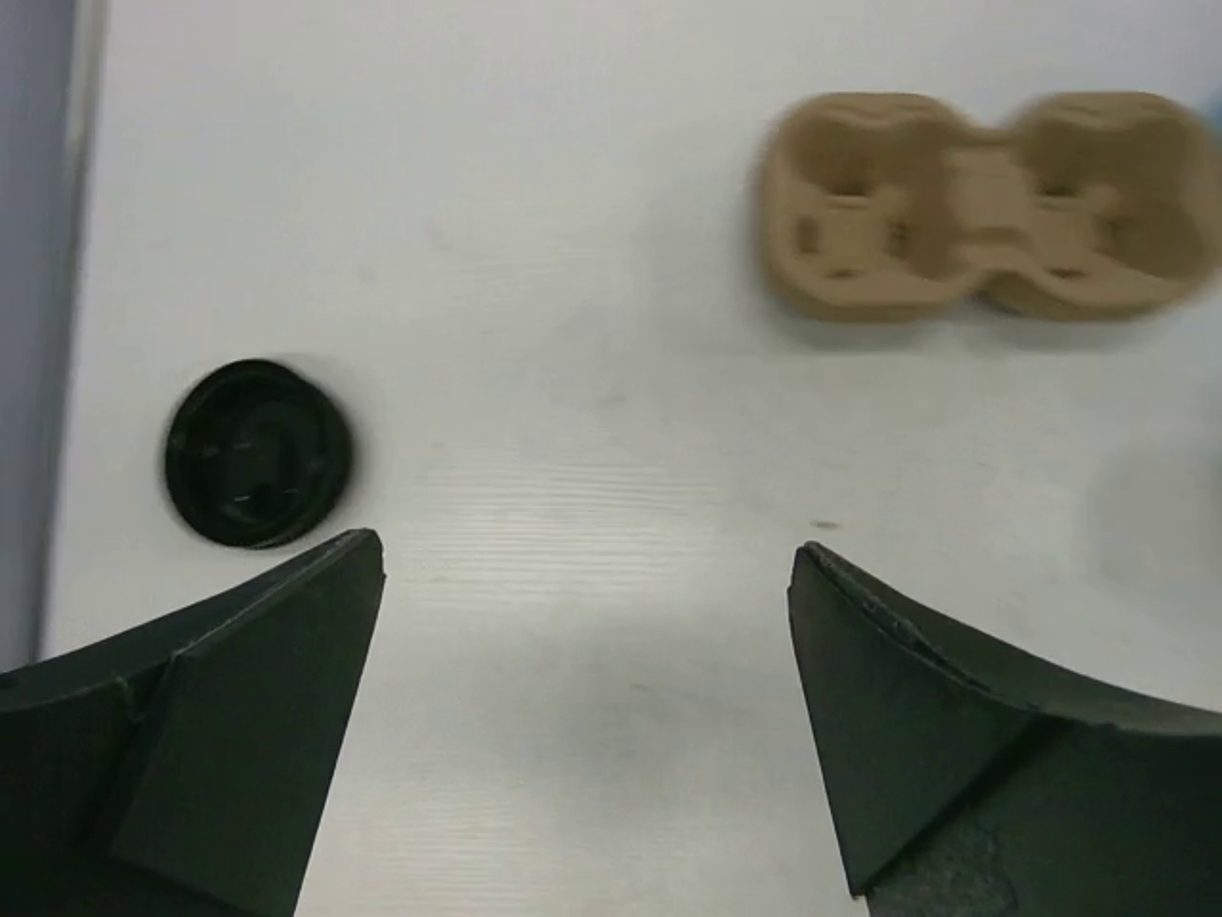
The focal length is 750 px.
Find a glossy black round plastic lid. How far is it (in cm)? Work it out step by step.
Position in the image: (256, 444)
Edge pixels: (203, 536), (306, 382)
Span in the image = √((306 - 203)² + (536 - 382)²) = 185 px
Real span ≈ 8.9 cm
Distance = focal length · real span / span in the image = 750 · 8.9 / 185 = 36.1 cm
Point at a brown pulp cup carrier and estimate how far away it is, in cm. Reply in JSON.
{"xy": [1079, 214], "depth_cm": 38.2}
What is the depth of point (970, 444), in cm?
38.9
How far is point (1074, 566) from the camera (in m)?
0.378
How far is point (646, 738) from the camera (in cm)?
36.4
